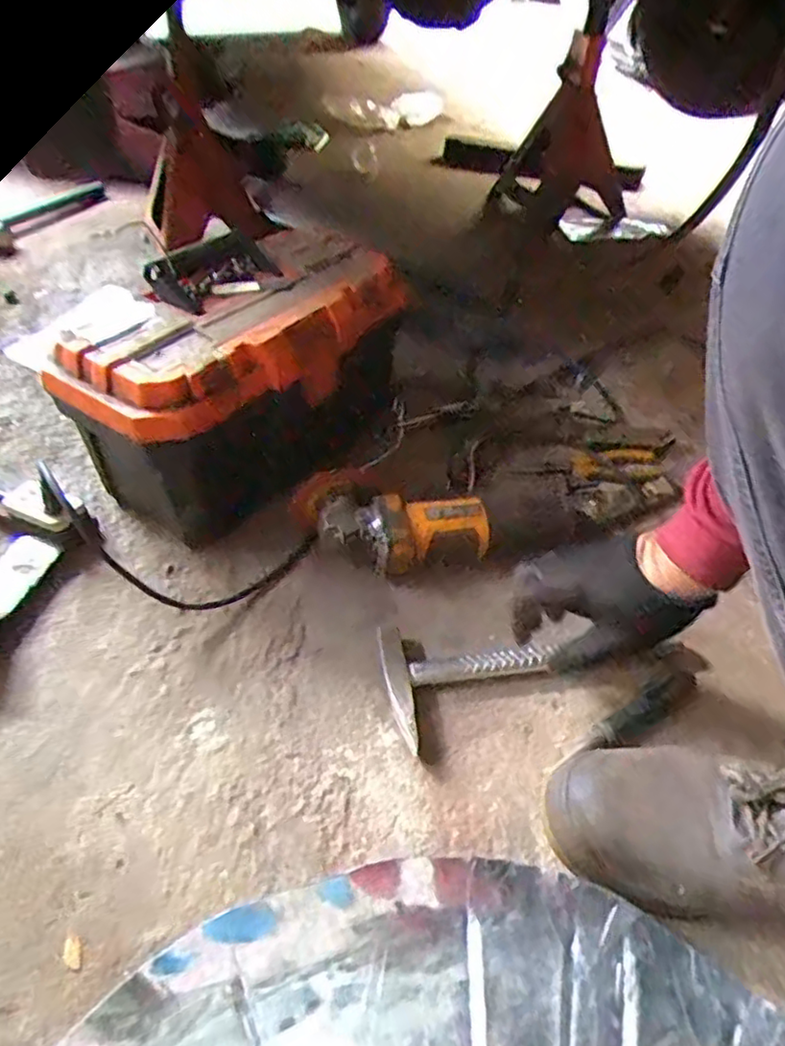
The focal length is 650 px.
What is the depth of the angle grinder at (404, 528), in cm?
65.6
